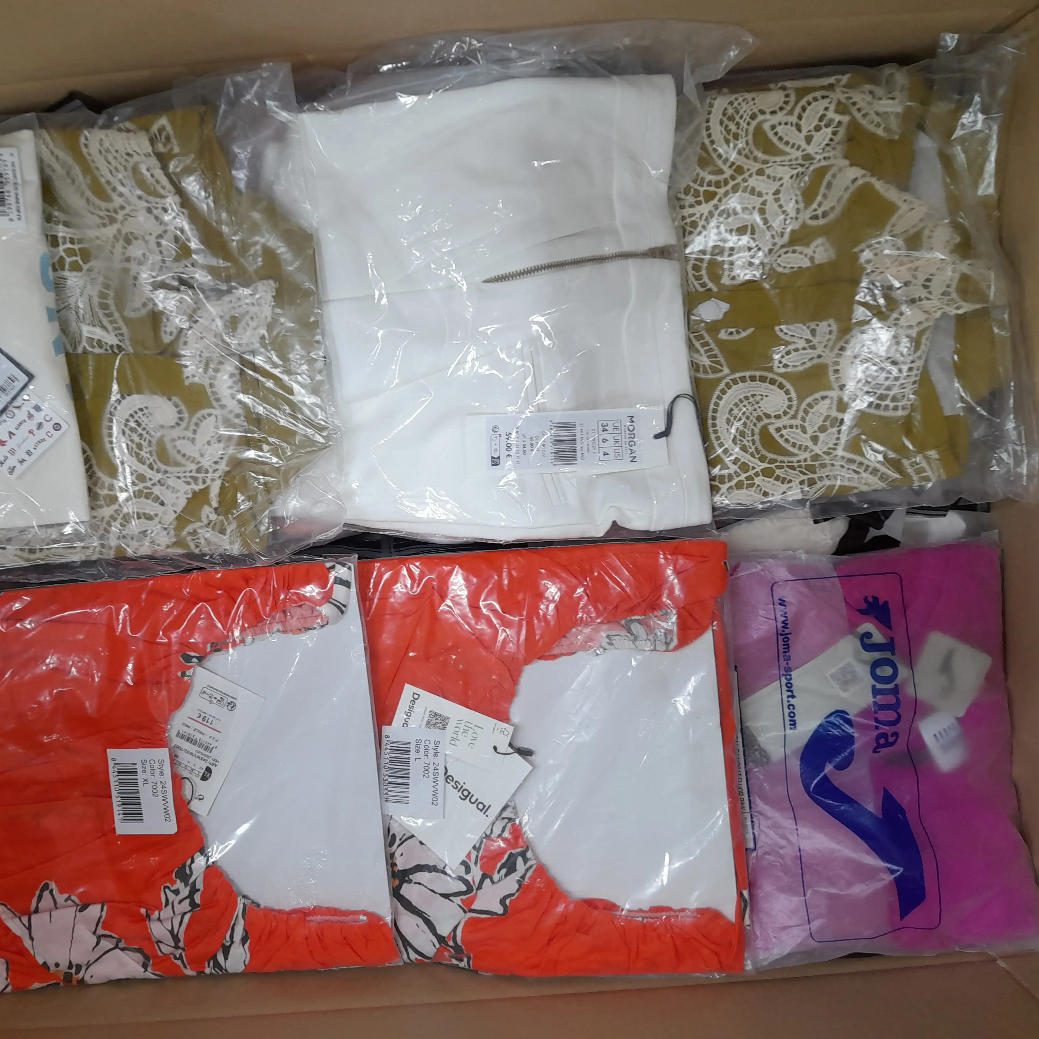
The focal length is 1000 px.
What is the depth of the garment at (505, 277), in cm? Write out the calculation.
Opposite edges: (511, 79), (511, 539)
Real size ≈ 26.5 cm
Size in the image = 539 − 79 = 460 px
Distance = focal length × real size / size in the image = 1000 × 26.5 / 460 = 57.6 cm
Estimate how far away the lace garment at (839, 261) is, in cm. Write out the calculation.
Opposite edges: (836, 72), (836, 494)
Real size ≈ 24.1 cm
Size in the image = 494 − 72 = 422 px
Distance = focal length × real size / size in the image = 1000 × 24.1 / 422 = 57.1 cm
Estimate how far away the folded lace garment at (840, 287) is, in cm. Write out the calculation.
Opposite edges: (840, 71), (840, 495)
Real size ≈ 24.3 cm
Size in the image = 495 − 71 = 424 px
Distance = focal length × real size / size in the image = 1000 × 24.3 / 424 = 57.3 cm
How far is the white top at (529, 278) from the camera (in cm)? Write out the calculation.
Opposite edges: (509, 79), (509, 540)
Real size ≈ 26.6 cm
Size in the image = 540 − 79 = 461 px
Distance = focal length × real size / size in the image = 1000 × 26.6 / 461 = 57.7 cm
